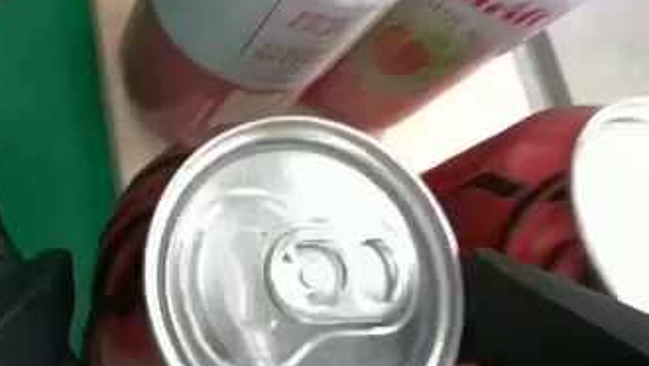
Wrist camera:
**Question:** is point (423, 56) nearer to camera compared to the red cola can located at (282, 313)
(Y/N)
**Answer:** N

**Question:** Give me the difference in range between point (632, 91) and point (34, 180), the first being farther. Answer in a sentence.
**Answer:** My estimate is 1597 millimetres.

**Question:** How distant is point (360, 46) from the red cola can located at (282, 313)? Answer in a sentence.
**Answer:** I get 144 millimetres.

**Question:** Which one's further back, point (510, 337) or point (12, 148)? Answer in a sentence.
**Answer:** Point (12, 148) is the farther one.

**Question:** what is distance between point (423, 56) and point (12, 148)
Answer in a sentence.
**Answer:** My estimate is 161 millimetres.

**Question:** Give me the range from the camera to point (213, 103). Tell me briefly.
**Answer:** Somewhere near 193 millimetres.

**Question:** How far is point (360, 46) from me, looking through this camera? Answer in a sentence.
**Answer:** Its depth is about 216 millimetres.

